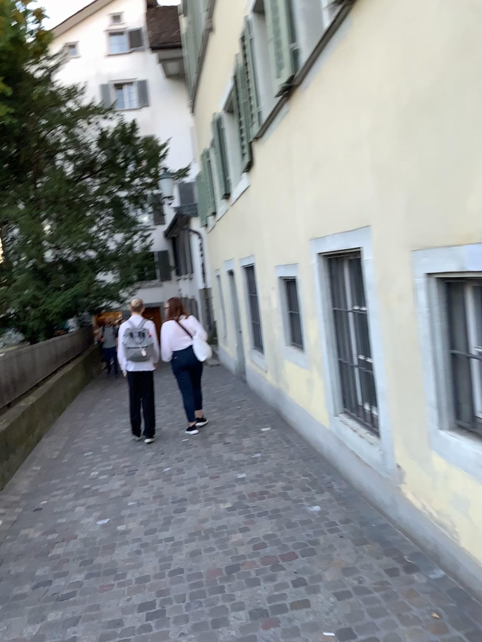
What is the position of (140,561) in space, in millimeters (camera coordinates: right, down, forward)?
(-615, 1537, 3311)

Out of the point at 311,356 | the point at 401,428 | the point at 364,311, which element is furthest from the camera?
the point at 311,356

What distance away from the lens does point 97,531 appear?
3877 millimetres

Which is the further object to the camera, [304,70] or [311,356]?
[311,356]

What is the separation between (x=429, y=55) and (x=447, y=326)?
1.23 meters

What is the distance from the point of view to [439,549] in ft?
9.01

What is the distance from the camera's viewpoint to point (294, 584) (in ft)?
9.18

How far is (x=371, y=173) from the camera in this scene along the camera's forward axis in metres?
3.07

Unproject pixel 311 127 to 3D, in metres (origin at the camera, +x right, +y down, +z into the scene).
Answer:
(0.55, -1.44, 4.12)

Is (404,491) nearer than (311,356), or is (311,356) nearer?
(404,491)

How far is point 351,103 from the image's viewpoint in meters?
3.26

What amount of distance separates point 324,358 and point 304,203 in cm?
132

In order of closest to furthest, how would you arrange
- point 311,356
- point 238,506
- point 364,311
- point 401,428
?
point 401,428, point 364,311, point 238,506, point 311,356

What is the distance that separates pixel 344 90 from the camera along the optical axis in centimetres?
336

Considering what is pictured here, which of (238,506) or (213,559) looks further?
(238,506)

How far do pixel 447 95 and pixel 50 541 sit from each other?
3740 millimetres

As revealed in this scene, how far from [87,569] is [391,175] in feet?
9.64

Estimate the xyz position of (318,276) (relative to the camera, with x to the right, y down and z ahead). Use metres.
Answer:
(0.66, -0.32, 4.47)

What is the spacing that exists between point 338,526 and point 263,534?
0.48 meters

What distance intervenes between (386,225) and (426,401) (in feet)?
3.17

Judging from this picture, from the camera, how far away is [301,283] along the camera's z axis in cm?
498

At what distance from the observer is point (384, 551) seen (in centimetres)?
298

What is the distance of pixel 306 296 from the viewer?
4.86m
